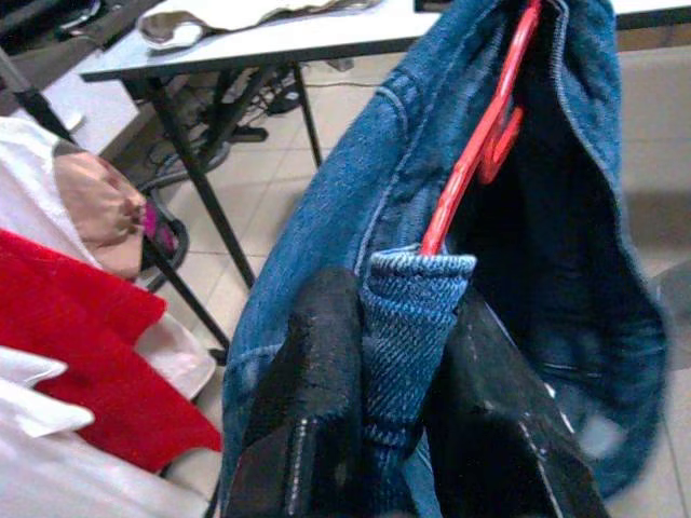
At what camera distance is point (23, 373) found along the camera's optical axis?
450mm

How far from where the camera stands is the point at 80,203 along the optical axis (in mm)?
499

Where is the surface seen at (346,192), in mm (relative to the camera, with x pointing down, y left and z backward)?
(-17, 1, -105)

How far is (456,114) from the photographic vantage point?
4.44 inches

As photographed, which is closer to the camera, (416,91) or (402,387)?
(402,387)

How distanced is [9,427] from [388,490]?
0.524 metres

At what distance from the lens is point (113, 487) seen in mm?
604

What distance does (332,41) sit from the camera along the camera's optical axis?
547 millimetres

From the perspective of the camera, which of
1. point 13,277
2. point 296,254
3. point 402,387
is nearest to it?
point 402,387

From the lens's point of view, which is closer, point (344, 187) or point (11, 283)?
point (344, 187)

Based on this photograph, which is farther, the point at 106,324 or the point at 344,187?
the point at 106,324

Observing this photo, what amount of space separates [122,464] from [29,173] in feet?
1.381

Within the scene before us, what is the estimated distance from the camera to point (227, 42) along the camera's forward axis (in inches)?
24.43

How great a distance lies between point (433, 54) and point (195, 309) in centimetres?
87.6

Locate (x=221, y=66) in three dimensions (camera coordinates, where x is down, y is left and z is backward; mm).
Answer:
(-272, 177, -599)

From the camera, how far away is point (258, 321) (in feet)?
0.331

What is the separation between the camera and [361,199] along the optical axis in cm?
10.7

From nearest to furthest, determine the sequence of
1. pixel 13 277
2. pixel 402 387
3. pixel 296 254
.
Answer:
pixel 402 387, pixel 296 254, pixel 13 277

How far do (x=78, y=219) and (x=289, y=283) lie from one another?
1.671 feet

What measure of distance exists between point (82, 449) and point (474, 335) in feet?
2.072

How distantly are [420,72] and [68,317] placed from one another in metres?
0.527

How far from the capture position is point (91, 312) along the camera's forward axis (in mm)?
517

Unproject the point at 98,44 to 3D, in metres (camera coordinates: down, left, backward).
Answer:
(-0.573, 0.661, -1.131)
